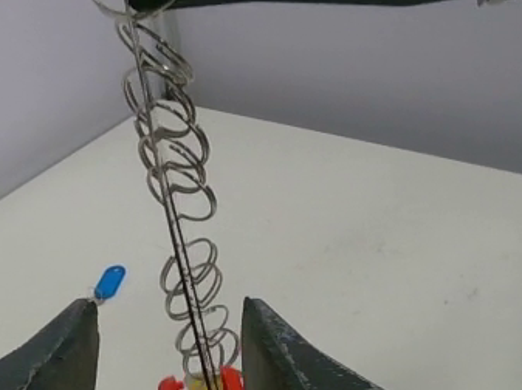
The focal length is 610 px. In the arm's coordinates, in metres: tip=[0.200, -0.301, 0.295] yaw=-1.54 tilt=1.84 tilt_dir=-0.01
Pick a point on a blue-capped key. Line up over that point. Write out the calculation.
Blue-capped key: pixel (106, 287)
Where the gripper would land: below the picture
Offset right in the picture ≈ -0.106 m
Offset up in the picture ≈ 0.342 m
Picture right, in the arm's axes = (cos(yaw), sin(yaw)) = (cos(-1.54), sin(-1.54)) = (0.031, -1.000)
Picture up, in the arm's axes = (-sin(yaw), cos(yaw)) = (1.000, 0.031)
Move = offset right * picture right + offset up * picture up = -0.106 * (0.031, -1.000) + 0.342 * (1.000, 0.031) = (0.339, 0.117) m
New position = tip + move = (0.200, -0.301) + (0.339, 0.117) = (0.539, -0.184) m
Distance to move = sqrt(0.339^2 + 0.117^2) = 0.359 m
Already lined up (within 0.02 m)? 0.359 >= 0.02, so no
